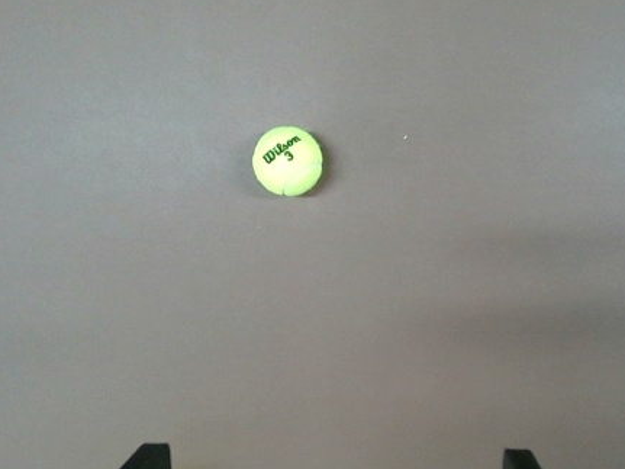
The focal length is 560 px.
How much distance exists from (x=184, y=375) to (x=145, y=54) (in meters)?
0.35

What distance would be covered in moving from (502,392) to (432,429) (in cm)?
9.0

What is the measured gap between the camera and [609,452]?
1.970 feet

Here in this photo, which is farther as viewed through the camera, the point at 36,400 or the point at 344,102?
the point at 36,400

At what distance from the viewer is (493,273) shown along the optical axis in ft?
1.95

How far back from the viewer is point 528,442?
0.61 meters

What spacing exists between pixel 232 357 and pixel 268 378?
0.05 meters

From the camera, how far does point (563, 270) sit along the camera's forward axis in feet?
1.92

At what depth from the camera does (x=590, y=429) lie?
1.970 feet

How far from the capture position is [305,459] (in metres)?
0.64

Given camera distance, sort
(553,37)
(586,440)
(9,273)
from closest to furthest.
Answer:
(553,37), (586,440), (9,273)

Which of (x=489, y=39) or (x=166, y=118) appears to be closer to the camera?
(x=489, y=39)

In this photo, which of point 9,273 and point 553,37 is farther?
point 9,273

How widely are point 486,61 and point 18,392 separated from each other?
2.092 ft

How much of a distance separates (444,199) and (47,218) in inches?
16.99

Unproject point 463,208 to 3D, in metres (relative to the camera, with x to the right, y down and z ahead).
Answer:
(0.162, -0.028, 0.592)

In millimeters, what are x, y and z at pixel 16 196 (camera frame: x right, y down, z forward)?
(-318, -40, 646)

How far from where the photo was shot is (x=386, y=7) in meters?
0.58

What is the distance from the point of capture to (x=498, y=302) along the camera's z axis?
598 mm

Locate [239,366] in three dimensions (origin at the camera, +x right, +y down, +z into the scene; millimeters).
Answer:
(-81, 149, 638)

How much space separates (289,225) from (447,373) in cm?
24.1

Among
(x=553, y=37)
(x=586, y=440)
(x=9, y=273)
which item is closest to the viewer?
(x=553, y=37)

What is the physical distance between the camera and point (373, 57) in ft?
1.93
